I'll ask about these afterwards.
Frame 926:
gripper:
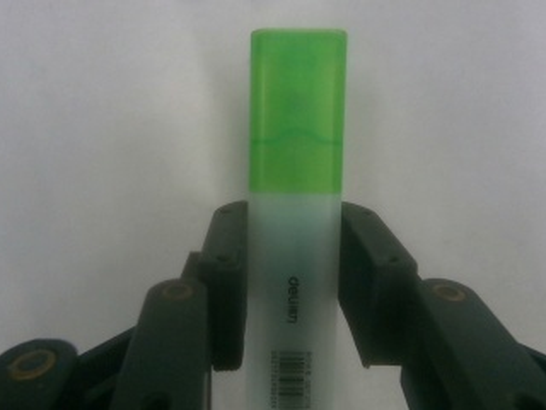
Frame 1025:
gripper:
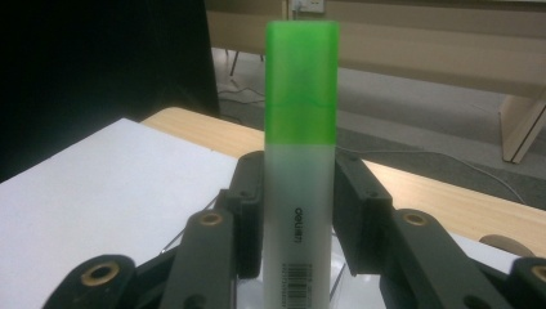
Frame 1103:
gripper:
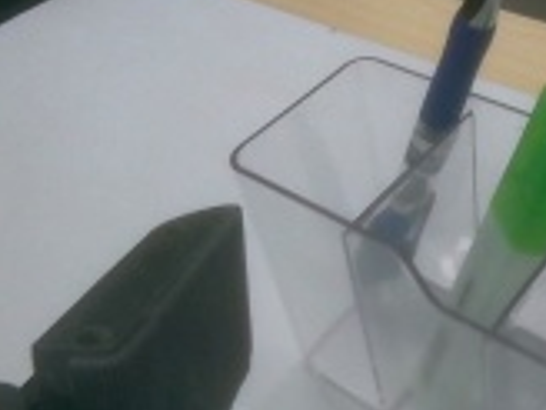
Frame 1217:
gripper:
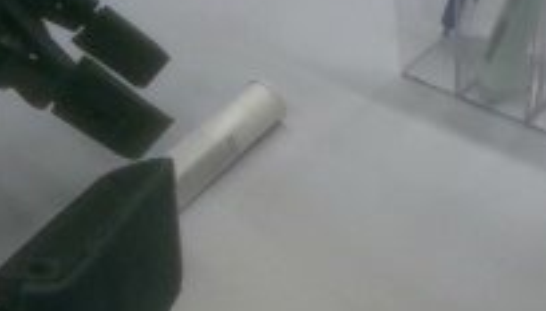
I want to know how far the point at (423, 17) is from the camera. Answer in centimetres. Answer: 29.2 centimeters
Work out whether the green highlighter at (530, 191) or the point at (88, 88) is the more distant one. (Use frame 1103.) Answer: the point at (88, 88)
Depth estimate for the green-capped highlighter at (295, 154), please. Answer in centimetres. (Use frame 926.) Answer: 7.7 centimeters
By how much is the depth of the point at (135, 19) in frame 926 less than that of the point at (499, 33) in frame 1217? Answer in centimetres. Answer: 13.8 centimeters
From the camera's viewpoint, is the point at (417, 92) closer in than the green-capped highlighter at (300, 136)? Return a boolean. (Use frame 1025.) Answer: false
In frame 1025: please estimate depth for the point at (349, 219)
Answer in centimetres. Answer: 7.6 centimeters
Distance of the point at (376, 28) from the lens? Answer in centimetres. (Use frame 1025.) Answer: 134.3 centimeters
